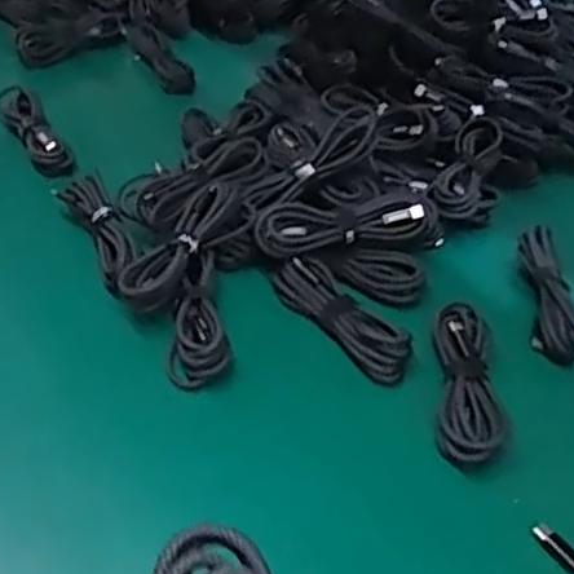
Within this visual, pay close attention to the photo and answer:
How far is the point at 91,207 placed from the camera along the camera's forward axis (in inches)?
21.43

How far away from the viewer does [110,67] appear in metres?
0.785

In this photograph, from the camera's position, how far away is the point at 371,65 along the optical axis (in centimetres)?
73.1

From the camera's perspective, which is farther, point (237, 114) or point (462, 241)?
point (237, 114)

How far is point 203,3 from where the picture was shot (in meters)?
0.844

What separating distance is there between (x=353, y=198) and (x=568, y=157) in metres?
0.228

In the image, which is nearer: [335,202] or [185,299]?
[185,299]

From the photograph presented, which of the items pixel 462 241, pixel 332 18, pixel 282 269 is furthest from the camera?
pixel 332 18

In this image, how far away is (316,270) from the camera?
0.525 m

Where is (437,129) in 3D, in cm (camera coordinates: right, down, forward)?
(11.2, -11.8, 61.7)

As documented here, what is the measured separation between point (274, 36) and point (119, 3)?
169mm

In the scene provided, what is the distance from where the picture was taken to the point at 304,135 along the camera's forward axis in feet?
2.039

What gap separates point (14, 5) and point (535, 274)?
24.23 inches

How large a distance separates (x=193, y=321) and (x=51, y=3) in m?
0.524

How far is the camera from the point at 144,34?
2.624ft

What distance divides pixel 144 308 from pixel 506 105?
0.346 meters

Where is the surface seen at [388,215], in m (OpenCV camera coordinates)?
(0.066, -0.047, 0.537)

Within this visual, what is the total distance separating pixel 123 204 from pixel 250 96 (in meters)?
0.179

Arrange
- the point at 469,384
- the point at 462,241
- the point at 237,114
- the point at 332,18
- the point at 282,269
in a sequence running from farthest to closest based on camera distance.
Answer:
the point at 332,18 → the point at 237,114 → the point at 462,241 → the point at 282,269 → the point at 469,384

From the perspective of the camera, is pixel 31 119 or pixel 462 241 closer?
pixel 462 241

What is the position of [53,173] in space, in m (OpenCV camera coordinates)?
(-0.179, -0.087, 0.621)

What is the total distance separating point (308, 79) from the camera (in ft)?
2.380

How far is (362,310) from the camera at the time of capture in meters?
0.505
